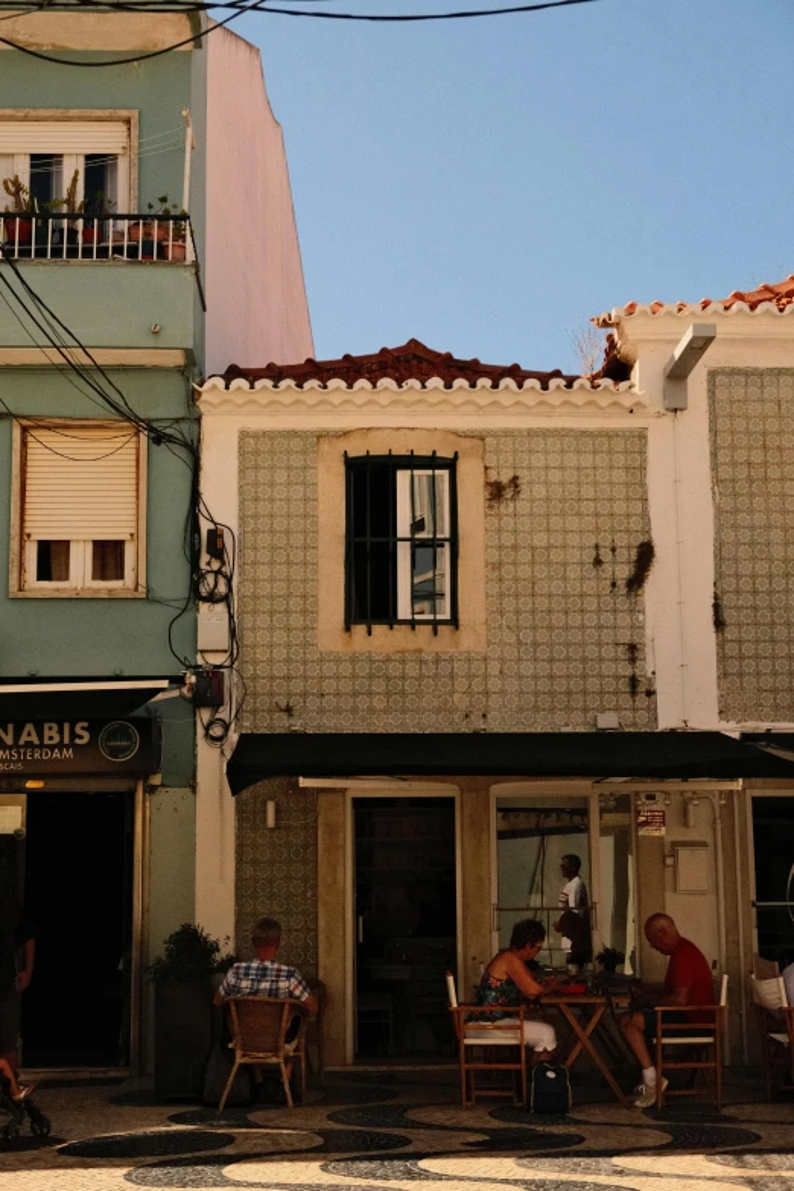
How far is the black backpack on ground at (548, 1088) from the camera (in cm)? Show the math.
Edges: (550, 1062), (550, 1116)
Real span ≈ 39.0 cm
Span in pixels = 1116 − 1062 = 54 px
Focal length ≈ 1530 px
Distance from the camera = focal length × real span ÷ span in pixels = 1530 × 39.0 ÷ 54 = 1105.0 cm
